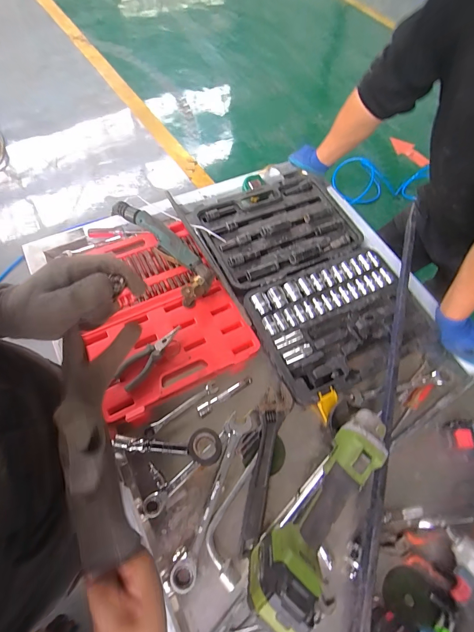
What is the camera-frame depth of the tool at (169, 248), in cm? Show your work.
Edge pixels: (121, 200), (198, 299)
Physical span across the view ≈ 28.6 cm
Apparent span = sqrt((198 - 121)^2 + (299 - 200)^2) = 125 px
Focal length ≈ 310 px
Depth = focal length * physical span / apparent span = 310 * 28.6 / 125 = 70.9 cm
